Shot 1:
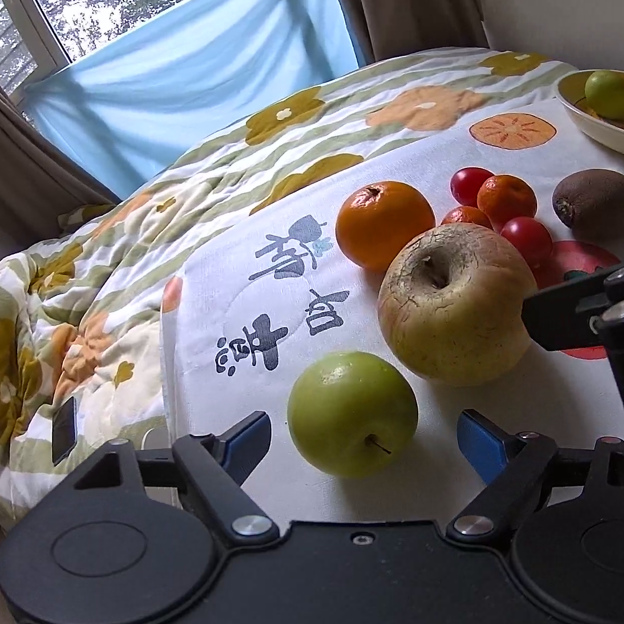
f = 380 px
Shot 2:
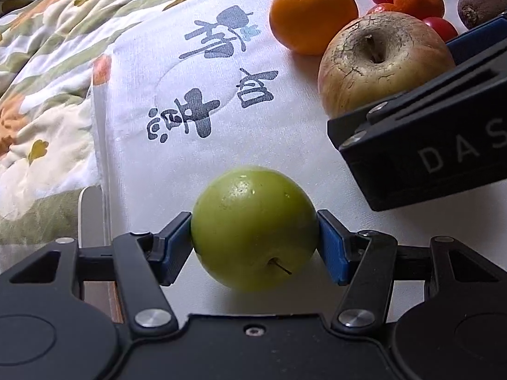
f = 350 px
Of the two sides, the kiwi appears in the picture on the right.
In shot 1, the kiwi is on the right.
